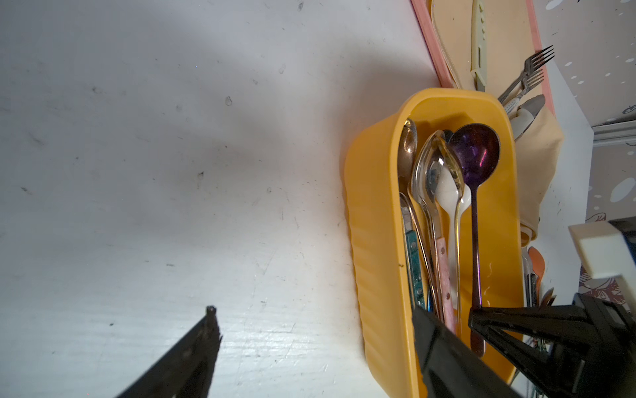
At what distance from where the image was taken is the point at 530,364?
16.5cm

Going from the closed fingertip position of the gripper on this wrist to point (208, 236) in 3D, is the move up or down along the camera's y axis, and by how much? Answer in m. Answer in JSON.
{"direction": "up", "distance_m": 0.025}

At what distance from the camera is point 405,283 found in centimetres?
13.5

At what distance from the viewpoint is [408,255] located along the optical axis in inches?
8.45

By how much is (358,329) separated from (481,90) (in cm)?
30.4

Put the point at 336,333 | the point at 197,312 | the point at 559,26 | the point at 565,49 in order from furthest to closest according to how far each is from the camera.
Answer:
the point at 565,49 → the point at 559,26 → the point at 336,333 → the point at 197,312

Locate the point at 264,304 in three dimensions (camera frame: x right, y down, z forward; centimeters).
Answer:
(-3.7, 7.4, 15.9)

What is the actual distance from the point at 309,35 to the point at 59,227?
18.9 cm

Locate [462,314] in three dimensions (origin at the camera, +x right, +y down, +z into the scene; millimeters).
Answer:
(161, 122, 241)

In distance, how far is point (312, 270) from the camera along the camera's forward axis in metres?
0.18

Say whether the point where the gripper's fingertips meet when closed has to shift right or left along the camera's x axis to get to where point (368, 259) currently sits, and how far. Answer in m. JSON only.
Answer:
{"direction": "right", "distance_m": 0.040}

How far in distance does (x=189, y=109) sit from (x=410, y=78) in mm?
211

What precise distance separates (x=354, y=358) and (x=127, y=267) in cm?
18.9

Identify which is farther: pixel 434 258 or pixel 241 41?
pixel 434 258

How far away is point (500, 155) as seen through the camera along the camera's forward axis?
0.21m

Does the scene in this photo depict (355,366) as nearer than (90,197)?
No

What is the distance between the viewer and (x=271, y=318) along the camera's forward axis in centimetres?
16.2

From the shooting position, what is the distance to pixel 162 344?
0.13 metres

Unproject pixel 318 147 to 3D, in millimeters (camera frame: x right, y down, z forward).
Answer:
(3, -35, 179)

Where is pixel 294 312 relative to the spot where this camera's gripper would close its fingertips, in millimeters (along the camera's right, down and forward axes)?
(-16, 35, 76)

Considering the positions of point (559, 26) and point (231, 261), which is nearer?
point (231, 261)

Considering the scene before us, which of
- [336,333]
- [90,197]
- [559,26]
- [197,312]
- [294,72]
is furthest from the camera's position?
[559,26]

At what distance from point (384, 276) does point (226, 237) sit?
108 millimetres

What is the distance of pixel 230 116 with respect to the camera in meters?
0.15

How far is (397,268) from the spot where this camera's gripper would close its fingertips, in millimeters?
64

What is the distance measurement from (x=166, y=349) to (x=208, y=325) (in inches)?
3.04

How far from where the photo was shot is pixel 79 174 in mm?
112
